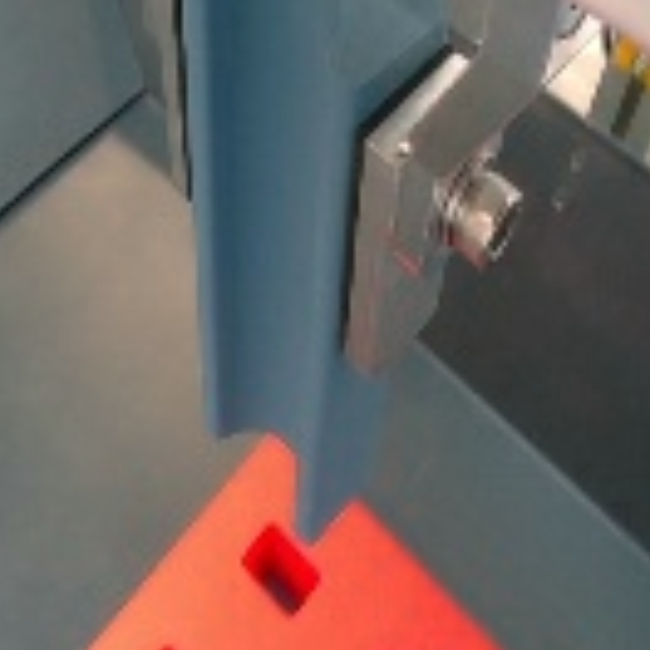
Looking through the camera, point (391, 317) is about 131 millimetres away.
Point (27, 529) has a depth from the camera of 434 millimetres.
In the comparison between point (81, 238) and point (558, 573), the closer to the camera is point (558, 573).
